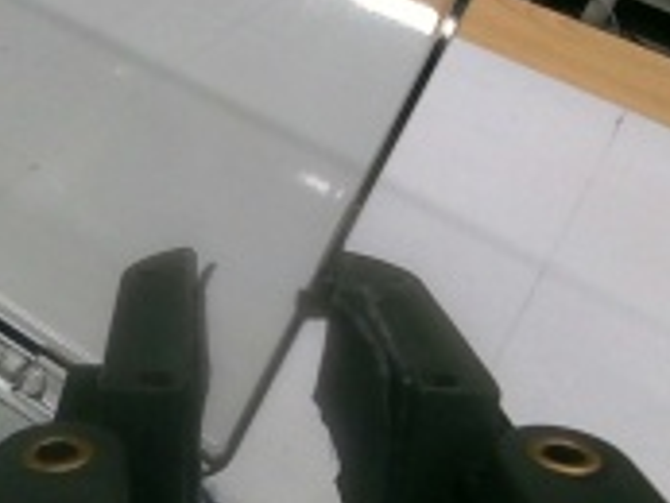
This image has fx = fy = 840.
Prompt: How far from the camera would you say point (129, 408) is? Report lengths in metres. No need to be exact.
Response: About 0.07 m

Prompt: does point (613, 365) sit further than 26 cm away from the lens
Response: Nope

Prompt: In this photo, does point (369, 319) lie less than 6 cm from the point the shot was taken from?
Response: Nope

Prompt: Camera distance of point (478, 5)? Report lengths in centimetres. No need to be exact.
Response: About 37 cm

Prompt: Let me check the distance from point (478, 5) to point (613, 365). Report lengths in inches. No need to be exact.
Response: About 8 in

